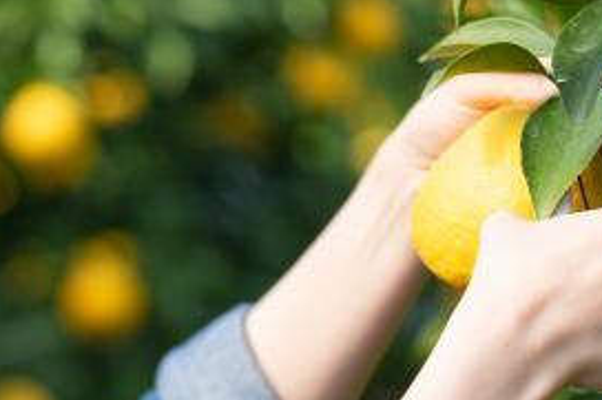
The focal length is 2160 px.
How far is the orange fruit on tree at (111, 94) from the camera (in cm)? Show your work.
Endpoints: (83, 94), (149, 94)
Actual size ≈ 7.8 cm
Size in pixels = 149 - 83 = 66 px
Depth = focal length × actual size / size in pixels = 2160 × 7.8 / 66 = 255.3 cm
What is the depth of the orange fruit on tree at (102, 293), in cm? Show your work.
Endpoints: (104, 234), (103, 340)
Actual size ≈ 12.7 cm
Size in pixels = √((104 - 103)² + (340 - 234)²) = 106 px
Depth = focal length × actual size / size in pixels = 2160 × 12.7 / 106 = 258.8 cm
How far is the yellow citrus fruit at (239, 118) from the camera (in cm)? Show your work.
Endpoints: (204, 123), (267, 123)
Actual size ≈ 8.1 cm
Size in pixels = 267 - 204 = 63 px
Depth = focal length × actual size / size in pixels = 2160 × 8.1 / 63 = 277.7 cm
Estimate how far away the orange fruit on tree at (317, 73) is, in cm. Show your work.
Endpoints: (283, 78), (361, 78)
Actual size ≈ 9.9 cm
Size in pixels = 361 - 283 = 78 px
Depth = focal length × actual size / size in pixels = 2160 × 9.9 / 78 = 274.2 cm
